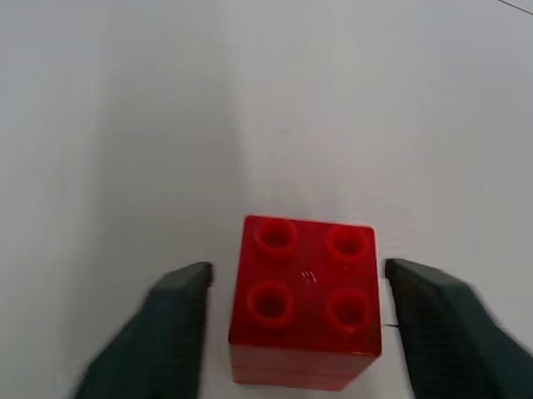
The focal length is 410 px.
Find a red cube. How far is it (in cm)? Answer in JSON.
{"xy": [305, 301], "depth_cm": 8.8}
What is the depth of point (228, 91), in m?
0.176
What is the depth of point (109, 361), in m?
0.065
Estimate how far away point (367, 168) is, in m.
0.160
